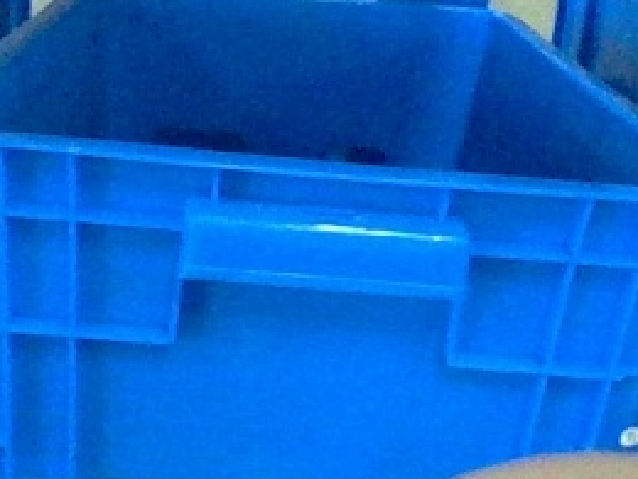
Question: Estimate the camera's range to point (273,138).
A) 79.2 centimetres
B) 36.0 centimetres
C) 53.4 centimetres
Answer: A

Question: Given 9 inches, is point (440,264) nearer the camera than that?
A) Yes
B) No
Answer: B

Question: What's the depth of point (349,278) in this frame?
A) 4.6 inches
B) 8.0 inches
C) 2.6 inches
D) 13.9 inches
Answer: D

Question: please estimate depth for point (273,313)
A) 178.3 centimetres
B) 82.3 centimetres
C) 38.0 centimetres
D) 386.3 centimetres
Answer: C

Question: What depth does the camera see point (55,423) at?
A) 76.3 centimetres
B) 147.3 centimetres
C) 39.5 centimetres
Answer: C

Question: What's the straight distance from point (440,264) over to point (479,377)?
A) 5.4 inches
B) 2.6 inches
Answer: B

